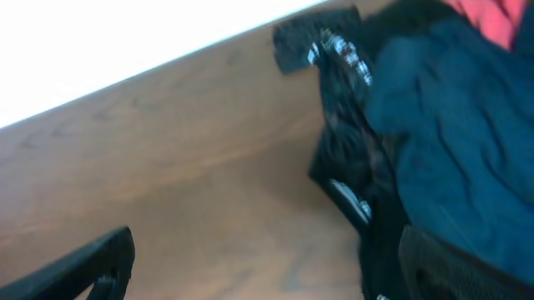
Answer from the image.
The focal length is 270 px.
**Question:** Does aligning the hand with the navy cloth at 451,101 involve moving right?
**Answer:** yes

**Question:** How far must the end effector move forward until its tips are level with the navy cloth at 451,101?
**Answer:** 12.2 in

